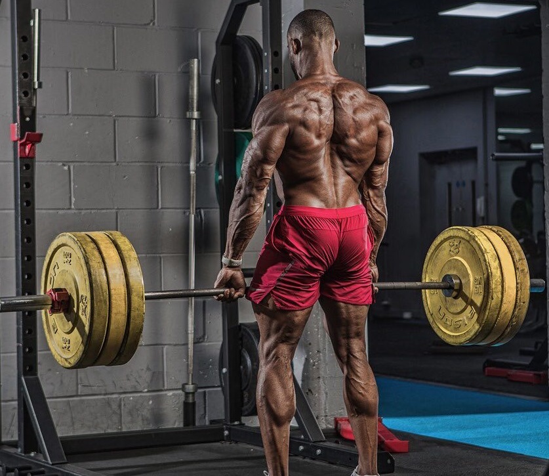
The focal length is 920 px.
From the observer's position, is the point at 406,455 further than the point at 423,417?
No

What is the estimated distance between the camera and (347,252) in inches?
109

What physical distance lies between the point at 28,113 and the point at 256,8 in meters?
1.45

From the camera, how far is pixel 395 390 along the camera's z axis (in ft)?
18.1

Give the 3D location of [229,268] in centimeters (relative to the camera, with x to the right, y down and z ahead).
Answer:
(-14, 9, 282)

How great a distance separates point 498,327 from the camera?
10.4 feet

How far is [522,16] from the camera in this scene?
754 cm

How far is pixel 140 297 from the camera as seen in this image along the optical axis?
272cm

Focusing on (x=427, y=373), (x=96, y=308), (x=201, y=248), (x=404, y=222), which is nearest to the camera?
(x=96, y=308)

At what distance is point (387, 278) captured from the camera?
39.3ft

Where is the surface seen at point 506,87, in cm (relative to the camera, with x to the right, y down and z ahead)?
(273, -177, 1089)

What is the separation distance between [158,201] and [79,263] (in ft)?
4.62

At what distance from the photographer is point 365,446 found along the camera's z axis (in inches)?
112

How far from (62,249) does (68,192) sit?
1.14 m

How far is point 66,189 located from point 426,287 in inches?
64.7

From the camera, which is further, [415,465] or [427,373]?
[427,373]

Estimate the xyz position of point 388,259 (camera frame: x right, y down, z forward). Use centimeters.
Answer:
(147, 27, 1191)

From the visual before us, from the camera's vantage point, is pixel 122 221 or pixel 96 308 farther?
pixel 122 221

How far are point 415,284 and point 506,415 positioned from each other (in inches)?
67.6

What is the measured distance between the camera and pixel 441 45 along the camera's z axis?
858 cm

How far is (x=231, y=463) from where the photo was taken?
3.54m

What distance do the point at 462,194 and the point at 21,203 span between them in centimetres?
804

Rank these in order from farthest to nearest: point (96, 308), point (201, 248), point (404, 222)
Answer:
point (404, 222), point (201, 248), point (96, 308)
